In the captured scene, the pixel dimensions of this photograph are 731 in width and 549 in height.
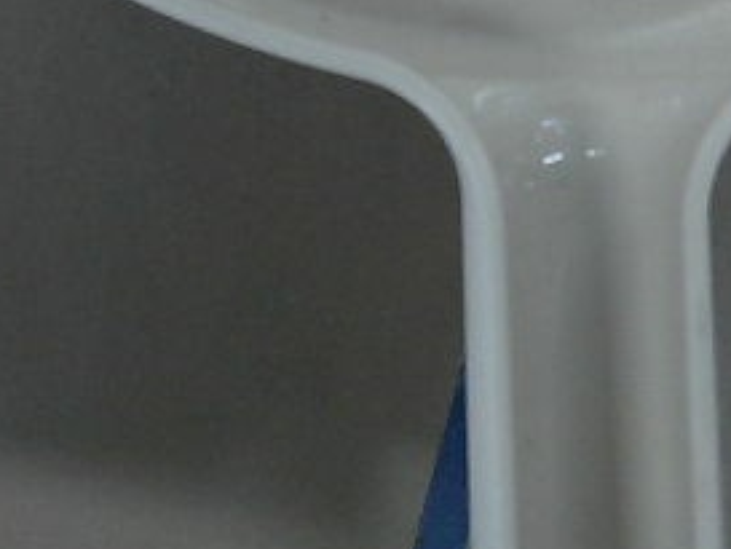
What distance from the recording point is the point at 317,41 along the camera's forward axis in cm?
16.0

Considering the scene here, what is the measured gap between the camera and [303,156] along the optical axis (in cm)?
22.9

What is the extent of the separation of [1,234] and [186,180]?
0.112ft

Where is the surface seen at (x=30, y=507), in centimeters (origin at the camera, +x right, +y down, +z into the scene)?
(-6.1, 4.3, 23.8)

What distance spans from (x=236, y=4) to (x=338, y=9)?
0.057 ft

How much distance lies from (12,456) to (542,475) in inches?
4.95

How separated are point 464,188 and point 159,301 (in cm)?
9.5

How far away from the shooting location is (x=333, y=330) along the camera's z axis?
23.4cm

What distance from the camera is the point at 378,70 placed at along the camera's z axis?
0.512ft

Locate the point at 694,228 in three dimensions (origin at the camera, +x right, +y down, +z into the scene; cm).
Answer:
(4.0, -0.5, 14.7)

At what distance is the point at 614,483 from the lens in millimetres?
143

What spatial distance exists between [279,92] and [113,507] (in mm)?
83

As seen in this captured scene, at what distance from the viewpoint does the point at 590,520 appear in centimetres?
14.3

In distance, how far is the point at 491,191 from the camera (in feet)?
0.50

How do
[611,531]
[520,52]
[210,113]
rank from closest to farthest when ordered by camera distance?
1. [611,531]
2. [520,52]
3. [210,113]

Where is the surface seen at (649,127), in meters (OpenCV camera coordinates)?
(0.035, -0.018, 0.151)

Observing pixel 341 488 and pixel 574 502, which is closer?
pixel 574 502

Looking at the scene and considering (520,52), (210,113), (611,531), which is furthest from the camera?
(210,113)

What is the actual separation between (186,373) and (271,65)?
2.32 inches

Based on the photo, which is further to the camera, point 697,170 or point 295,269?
point 295,269

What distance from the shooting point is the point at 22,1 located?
0.23 m

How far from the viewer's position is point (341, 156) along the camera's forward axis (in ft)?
0.75

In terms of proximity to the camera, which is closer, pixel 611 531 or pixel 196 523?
pixel 611 531
